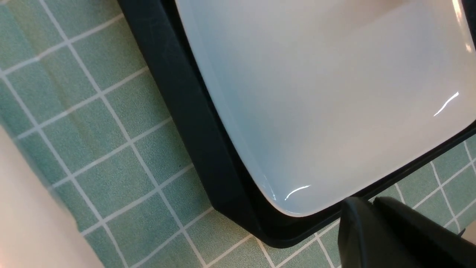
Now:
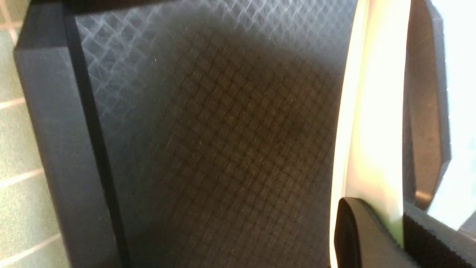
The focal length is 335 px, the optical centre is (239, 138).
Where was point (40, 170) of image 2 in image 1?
[145, 69]
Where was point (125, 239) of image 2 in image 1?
[220, 120]
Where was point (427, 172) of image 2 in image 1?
out of view
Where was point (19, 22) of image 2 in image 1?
out of view
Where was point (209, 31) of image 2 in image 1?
out of view
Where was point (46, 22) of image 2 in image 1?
out of view
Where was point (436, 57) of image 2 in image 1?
out of view
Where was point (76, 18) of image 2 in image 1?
out of view
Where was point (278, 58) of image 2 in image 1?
out of view
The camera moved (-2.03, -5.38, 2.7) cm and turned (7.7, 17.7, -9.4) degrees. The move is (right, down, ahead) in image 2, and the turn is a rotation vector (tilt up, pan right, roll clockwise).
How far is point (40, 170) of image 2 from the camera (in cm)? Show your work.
Match in image 1: (145, 69)
Lens distortion: small
With the camera's turn undone = (145, 69) rotated by (-7.7, -17.7, 9.4) degrees = (34, 83)
Shift in y = 83 - 170 = -87 px
Pixels from centre = 83 - 138 = -55 px
Depth = (focal length · move down - pixels from centre · move ahead) / shift = (335 · (-5.38) - (-55) · 2.7) / (-87) = (-1802.3 - (-148.5)) / (-87) = -1653.8 / (-87) = 19.0 cm
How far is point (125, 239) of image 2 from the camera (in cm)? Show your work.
Match in image 1: (220, 120)
Lens distortion: small
With the camera's turn undone = (220, 120) rotated by (-7.7, -17.7, 9.4) degrees = (111, 154)
Shift in y = 154 - 239 = -85 px
Pixels from centre = 154 - 138 = 16 px
Depth = (focal length · move down - pixels from centre · move ahead) / shift = (335 · (-5.38) - 16 · 2.7) / (-85) = (-1802.3 - 43.2) / (-85) = -1845.5 / (-85) = 21.7 cm
